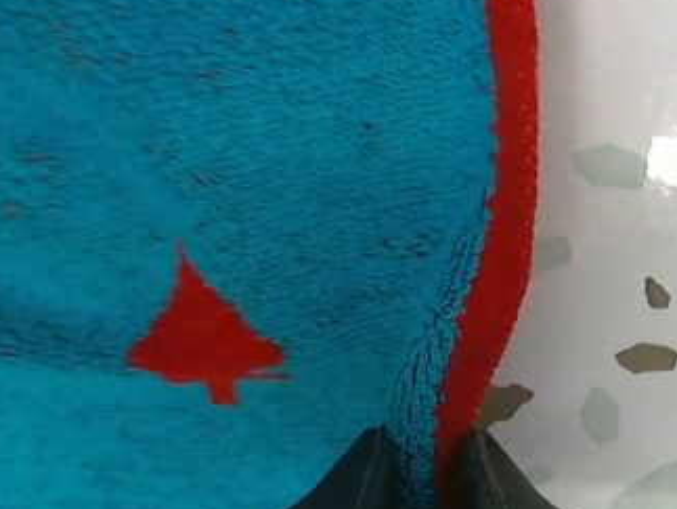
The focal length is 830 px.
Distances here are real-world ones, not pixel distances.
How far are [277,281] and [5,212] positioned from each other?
0.151ft

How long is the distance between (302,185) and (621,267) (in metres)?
0.05

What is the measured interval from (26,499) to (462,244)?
109 mm

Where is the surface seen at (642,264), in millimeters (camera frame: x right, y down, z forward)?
(49, 2, 130)

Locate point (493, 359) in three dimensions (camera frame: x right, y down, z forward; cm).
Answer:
(2.6, 1.7, 13.4)

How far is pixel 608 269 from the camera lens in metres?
0.13

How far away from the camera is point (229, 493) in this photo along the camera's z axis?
163mm

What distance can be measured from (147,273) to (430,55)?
0.196 ft

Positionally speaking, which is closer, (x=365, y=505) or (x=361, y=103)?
(x=365, y=505)

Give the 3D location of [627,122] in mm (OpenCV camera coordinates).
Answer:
(43, -20, 122)

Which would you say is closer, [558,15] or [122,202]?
[558,15]

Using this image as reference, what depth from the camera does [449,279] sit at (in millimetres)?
133

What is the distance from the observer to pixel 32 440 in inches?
6.59

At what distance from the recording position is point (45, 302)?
0.15 m

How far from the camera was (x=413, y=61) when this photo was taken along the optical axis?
12.3 centimetres

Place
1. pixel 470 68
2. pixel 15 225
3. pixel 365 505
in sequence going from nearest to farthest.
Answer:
pixel 365 505, pixel 470 68, pixel 15 225

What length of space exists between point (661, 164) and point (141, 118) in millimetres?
80

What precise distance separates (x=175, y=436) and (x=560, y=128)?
0.301 feet

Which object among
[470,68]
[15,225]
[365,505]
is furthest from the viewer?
[15,225]

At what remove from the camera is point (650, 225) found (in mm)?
127

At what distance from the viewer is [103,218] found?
14.1 centimetres

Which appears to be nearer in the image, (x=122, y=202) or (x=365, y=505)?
(x=365, y=505)

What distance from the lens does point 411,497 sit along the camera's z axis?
134mm
